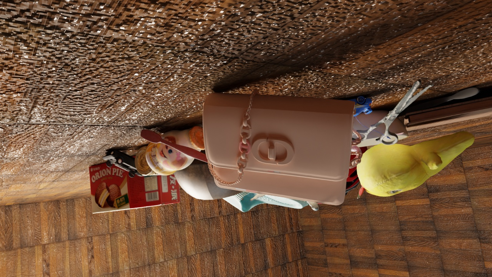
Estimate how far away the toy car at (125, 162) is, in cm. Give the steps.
Edges: (103, 157), (144, 175)
Actual span ≈ 8.7 cm
Span in the image = sqrt((144 - 103)^2 + (175 - 157)^2) = 45 px
Focal length ≈ 350 px
Distance from the camera = focal length * actual span / span in the image = 350 * 8.7 / 45 = 67.7 cm
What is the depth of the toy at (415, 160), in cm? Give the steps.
Edges: (358, 164), (469, 146)
Actual span ≈ 19.5 cm
Span in the image = sqrt((469 - 358)^2 + (164 - 146)^2) = 112 px
Distance from the camera = focal length * actual span / span in the image = 350 * 19.5 / 112 = 60.9 cm
